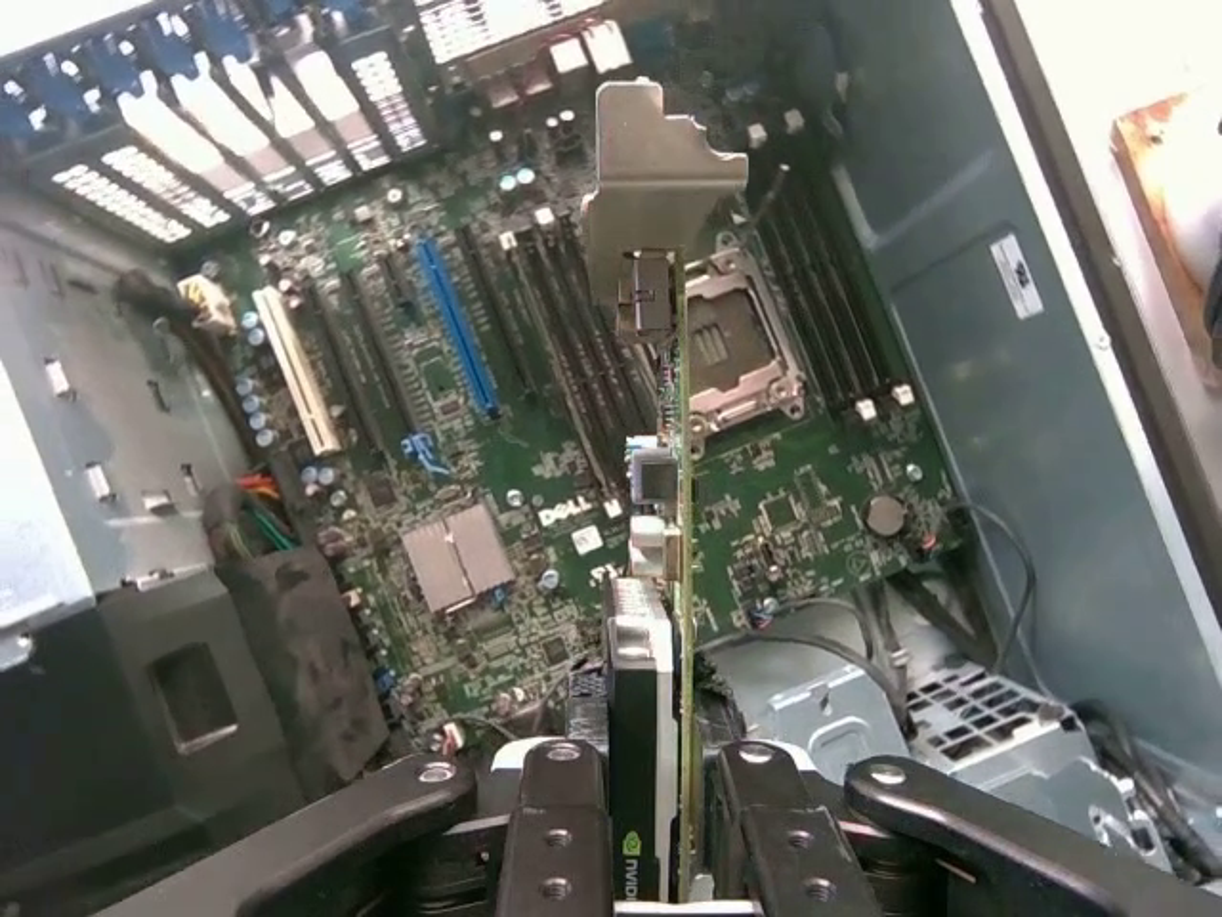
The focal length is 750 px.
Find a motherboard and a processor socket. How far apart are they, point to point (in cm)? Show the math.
Motherboard: pixel (447, 405), depth ≈ 37.9 cm
Processor socket: pixel (749, 377), depth ≈ 38.2 cm
Difference across the image ≈ 15.3 cm
Depth difference = 38.2 − 37.9 = 0.3 cm
Total distance = √(difference across the image² + depth difference²) = √(15.3² + 0.3²) = 15.3 cm
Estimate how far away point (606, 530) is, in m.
0.38
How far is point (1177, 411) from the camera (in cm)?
23.8
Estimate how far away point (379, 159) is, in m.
0.37
